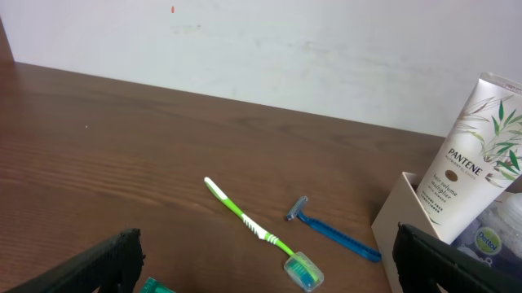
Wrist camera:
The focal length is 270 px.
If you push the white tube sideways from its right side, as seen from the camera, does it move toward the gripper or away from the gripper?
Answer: toward the gripper
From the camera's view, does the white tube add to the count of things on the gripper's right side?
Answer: yes
